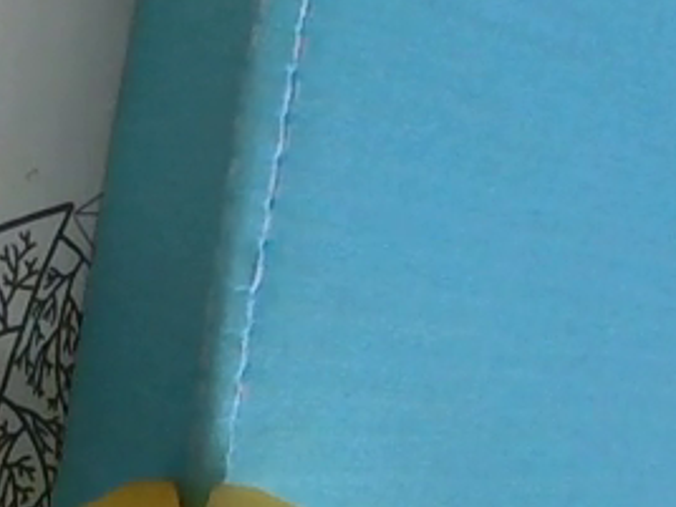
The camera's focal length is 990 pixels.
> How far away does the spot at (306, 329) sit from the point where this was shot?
The spot at (306, 329) appears at a camera distance of 10.1 centimeters.
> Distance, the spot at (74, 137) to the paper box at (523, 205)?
The real-world distance between the spot at (74, 137) and the paper box at (523, 205) is approximately 5.2 centimeters.
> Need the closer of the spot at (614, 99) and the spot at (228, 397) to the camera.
When the spot at (614, 99) and the spot at (228, 397) are compared by distance to the camera, the closer is the spot at (228, 397).
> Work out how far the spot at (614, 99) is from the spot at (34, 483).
The spot at (614, 99) and the spot at (34, 483) sit about 8.4 centimeters from each other.
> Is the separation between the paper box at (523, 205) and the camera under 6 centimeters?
nope
